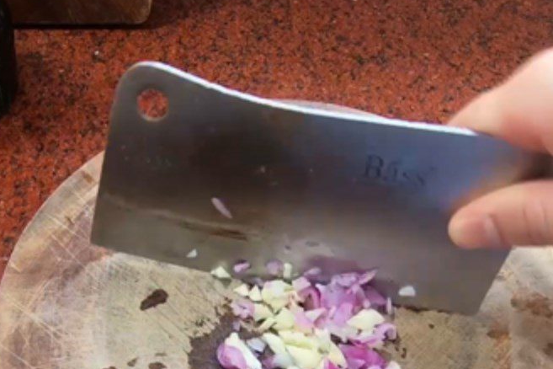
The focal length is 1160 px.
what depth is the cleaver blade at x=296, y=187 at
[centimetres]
50.3 cm.
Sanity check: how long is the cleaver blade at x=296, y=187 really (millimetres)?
190 mm.
